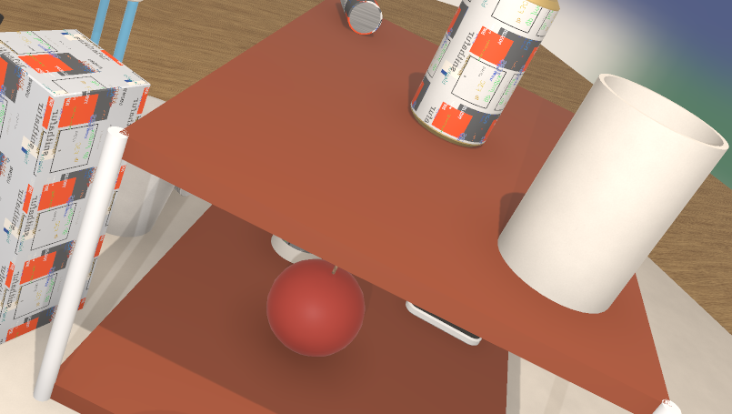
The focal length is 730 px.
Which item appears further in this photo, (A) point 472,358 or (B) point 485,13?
(A) point 472,358

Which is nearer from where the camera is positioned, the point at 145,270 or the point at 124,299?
the point at 124,299

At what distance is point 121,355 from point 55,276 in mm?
69

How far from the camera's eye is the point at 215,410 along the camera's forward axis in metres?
0.487

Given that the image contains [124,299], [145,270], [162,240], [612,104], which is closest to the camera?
[612,104]

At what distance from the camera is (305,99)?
0.506m

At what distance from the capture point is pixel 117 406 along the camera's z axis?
0.458m

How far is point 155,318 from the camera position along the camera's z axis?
53.4 centimetres

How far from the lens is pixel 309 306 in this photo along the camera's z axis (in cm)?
52.9

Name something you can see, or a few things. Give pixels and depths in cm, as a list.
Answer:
- can (482, 60): 52.0 cm
- mug (607, 194): 38.2 cm
- battery (361, 9): 68.1 cm
- box (40, 166): 40.9 cm

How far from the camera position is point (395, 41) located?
72.6 centimetres

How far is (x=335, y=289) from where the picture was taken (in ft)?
1.764

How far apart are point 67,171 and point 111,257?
0.571 feet

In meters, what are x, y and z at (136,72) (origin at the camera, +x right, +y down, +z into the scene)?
(-0.839, -0.493, 2.664)

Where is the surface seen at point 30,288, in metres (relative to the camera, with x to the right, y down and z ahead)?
(-0.215, 0.052, 0.467)

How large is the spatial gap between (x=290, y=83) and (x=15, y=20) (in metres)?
2.476

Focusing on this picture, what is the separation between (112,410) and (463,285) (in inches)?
9.29

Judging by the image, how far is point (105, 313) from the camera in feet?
1.763
